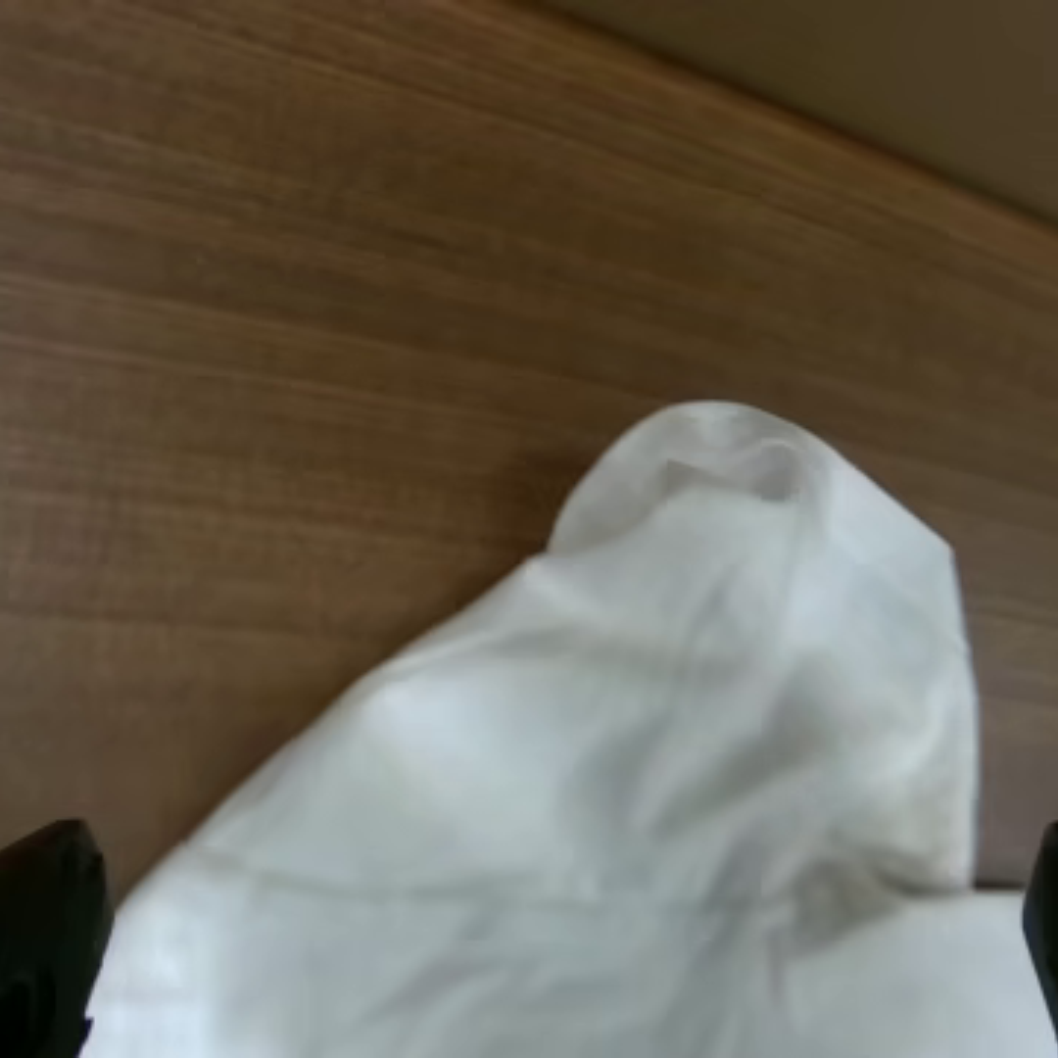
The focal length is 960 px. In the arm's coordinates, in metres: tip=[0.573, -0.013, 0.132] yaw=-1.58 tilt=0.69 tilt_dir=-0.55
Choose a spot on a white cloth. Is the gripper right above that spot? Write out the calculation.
White cloth: at (603, 841)
Going straight down, the gripper lands at: (337, 738)
Error right in the image ≈ 0.070 m
Error up in the image ≈ -0.028 m
Image right, in the arm's axes = (cos(yaw), sin(yaw)) = (cos(-1.58), sin(-1.58)) = (-0.009, -1.000)
Image up, in the arm's axes = (-sin(yaw), cos(yaw)) = (1.000, -0.009)
Move = error right × image right + error up × image up = 0.070 × (-0.009, -1.000) + (-0.028) × (1.000, -0.009) = (-0.029, -0.070) m
Target = tip + move = (0.573, -0.013) + (-0.029, -0.070) = (0.544, -0.083) m
Distance to move = √((-0.029)² + (-0.070)²) = 0.076 m
Lined up (within 0.02 m)? 0.076 ≥ 0.02, so no
